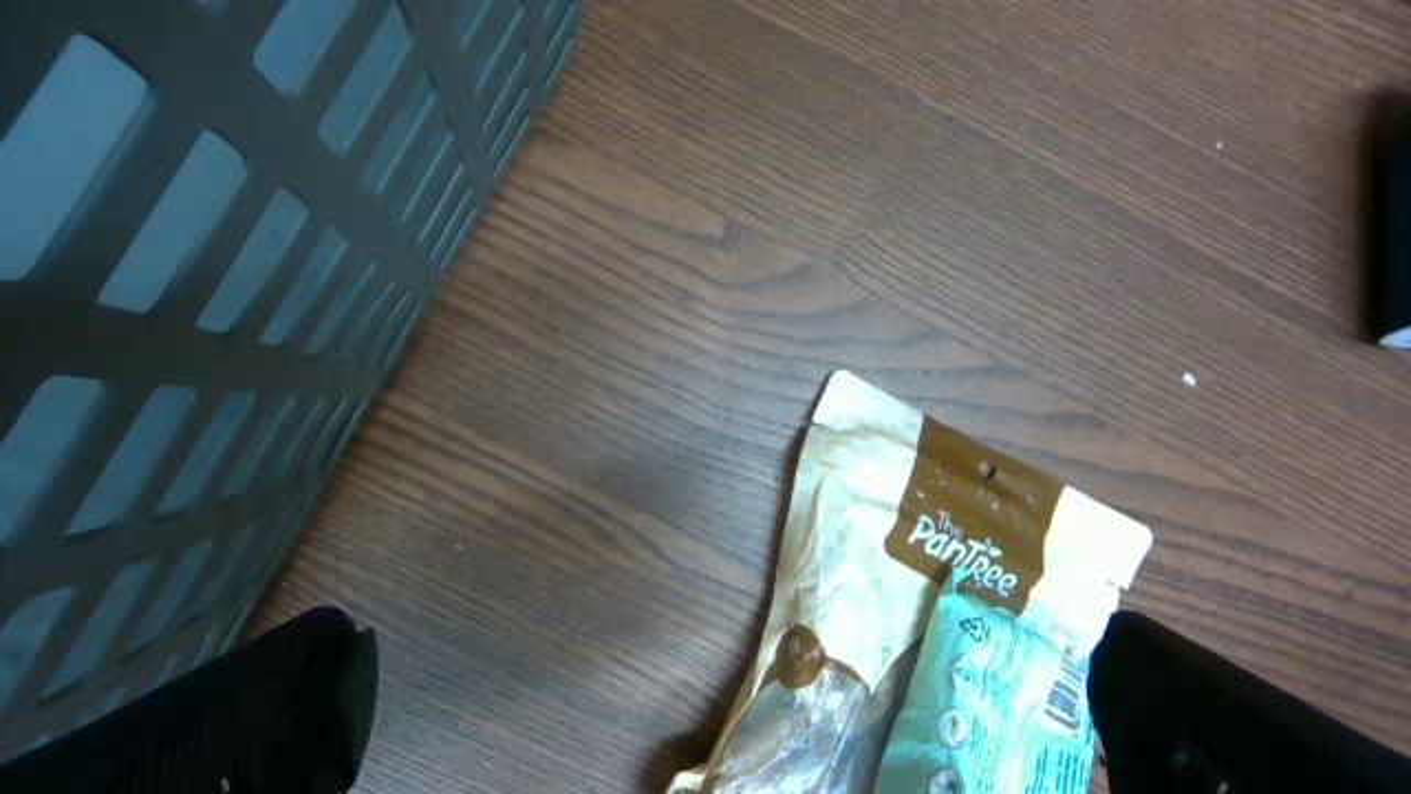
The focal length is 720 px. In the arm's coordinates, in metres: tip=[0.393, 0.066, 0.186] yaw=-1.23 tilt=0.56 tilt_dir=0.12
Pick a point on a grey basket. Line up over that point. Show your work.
Grey basket: pixel (256, 146)
Going straight down, the gripper lands at: (641, 525)
Gap right in the picture ≈ -0.069 m
Gap up in the picture ≈ 0.074 m
Picture right, in the arm's axes = (cos(yaw), sin(yaw)) = (cos(-1.23), sin(-1.23)) = (0.334, -0.942)
Picture up, in the arm's axes = (-sin(yaw), cos(yaw)) = (0.942, 0.334)
Move = gap right · picture right + gap up · picture up = -0.069 · (0.334, -0.942) + 0.074 · (0.942, 0.334) = (0.047, 0.090) m
Goal = tip + move = (0.393, 0.066) + (0.047, 0.090) = (0.440, 0.156) m
Distance to move = √(0.047² + 0.090²) = 0.102 m
Lined up before the move (within 0.02 m)? 0.102 ≥ 0.02, so no
